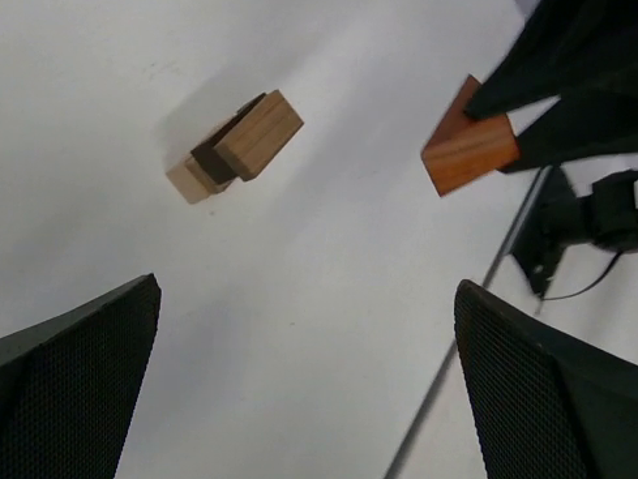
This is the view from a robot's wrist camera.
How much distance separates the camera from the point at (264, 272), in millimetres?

415

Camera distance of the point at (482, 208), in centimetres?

62

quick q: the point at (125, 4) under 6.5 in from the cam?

no

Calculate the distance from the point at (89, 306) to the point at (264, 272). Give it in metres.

0.30

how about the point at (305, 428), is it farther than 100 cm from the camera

no

